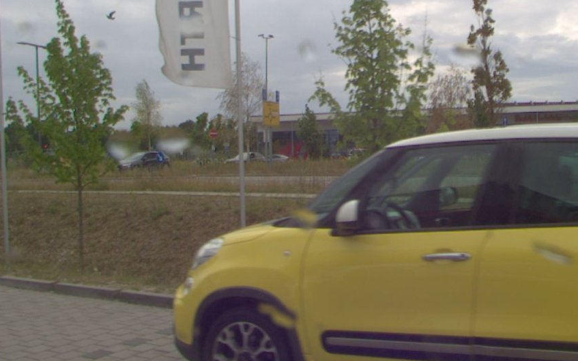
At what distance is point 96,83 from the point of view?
13.7m

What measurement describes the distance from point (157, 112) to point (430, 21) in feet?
144

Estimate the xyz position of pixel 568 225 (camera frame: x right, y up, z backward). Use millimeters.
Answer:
(1418, -221, -3282)

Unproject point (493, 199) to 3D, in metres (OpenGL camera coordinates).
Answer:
(1.08, -0.10, -3.46)

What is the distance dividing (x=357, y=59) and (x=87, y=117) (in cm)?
592

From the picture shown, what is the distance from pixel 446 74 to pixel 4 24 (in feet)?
93.0

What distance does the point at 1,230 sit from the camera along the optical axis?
19089 millimetres

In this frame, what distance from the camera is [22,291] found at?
8.42 meters

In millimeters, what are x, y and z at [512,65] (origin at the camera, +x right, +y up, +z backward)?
(6227, 3065, -18044)

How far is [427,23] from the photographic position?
10560mm

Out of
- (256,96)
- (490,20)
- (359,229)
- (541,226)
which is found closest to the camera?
(541,226)

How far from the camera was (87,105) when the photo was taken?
13.7 metres

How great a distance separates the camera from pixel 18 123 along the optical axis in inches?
559

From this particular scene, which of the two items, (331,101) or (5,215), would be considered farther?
(5,215)

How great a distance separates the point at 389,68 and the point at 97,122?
6.95 metres

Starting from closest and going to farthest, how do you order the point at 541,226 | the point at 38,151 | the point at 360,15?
the point at 541,226 < the point at 360,15 < the point at 38,151

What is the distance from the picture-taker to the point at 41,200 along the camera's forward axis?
19949mm

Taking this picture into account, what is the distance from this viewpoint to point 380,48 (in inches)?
383

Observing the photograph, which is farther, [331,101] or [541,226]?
[331,101]

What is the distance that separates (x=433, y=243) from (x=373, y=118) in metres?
7.18

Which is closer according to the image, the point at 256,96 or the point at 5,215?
the point at 5,215

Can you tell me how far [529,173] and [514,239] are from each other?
0.37 m

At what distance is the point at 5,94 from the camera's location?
16.8 m
